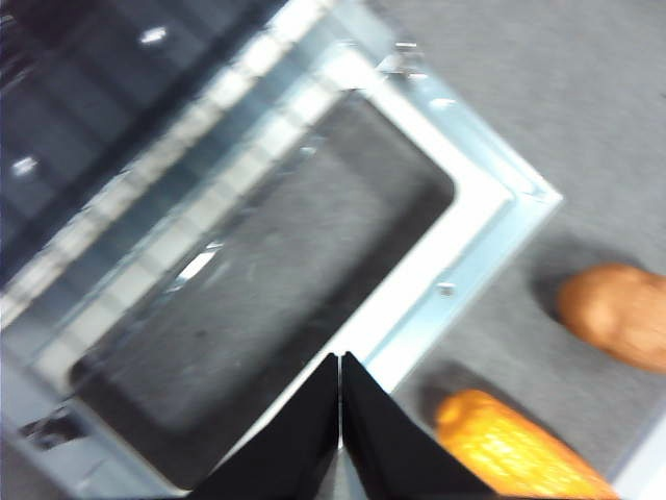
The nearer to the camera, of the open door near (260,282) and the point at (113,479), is the point at (113,479).
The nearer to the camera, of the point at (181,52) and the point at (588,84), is the point at (181,52).
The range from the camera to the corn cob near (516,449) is 10 inches.
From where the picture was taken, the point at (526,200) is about 12 inches away.
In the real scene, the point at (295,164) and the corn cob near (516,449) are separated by 8 inches, point to point.
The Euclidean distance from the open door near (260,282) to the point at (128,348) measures 3 inches.
